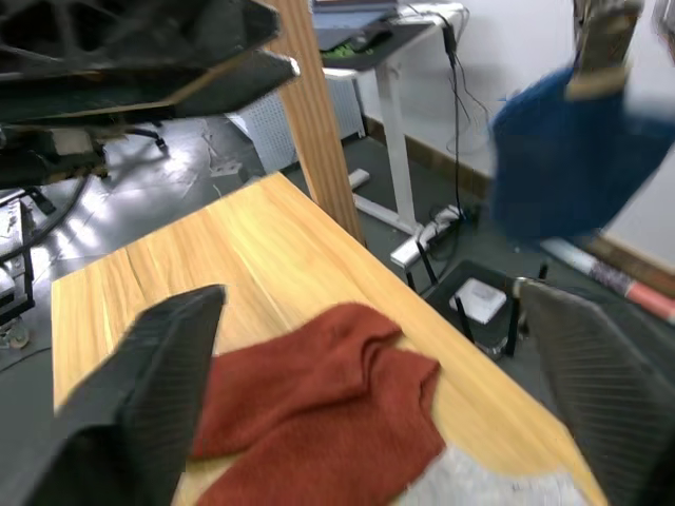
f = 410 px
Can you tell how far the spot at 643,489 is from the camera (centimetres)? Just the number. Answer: 6.4
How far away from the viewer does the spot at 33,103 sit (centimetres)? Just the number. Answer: 8.3
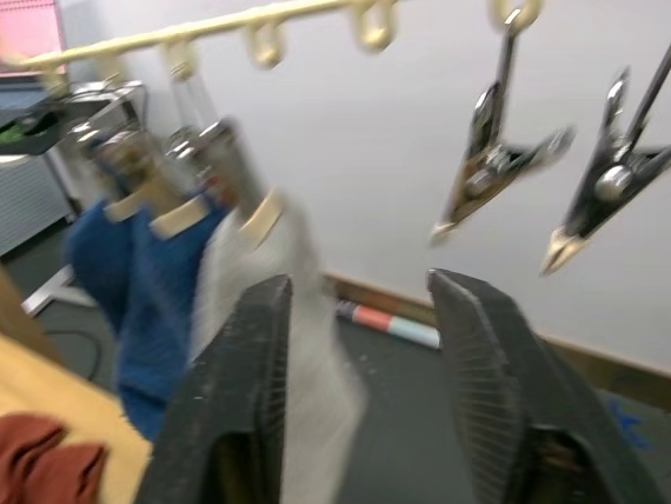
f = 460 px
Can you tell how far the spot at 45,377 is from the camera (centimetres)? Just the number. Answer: 35.1
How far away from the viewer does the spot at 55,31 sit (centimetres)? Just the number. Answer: 97.6
